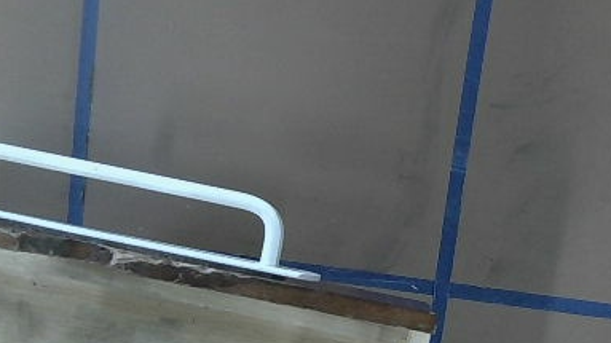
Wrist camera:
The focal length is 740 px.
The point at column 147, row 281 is 17 cm above the work surface.
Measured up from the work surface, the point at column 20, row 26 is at 0 cm.
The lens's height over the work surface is 48 cm.
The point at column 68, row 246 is 16 cm above the work surface.
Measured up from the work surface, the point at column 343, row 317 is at 18 cm.
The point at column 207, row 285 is 18 cm above the work surface.
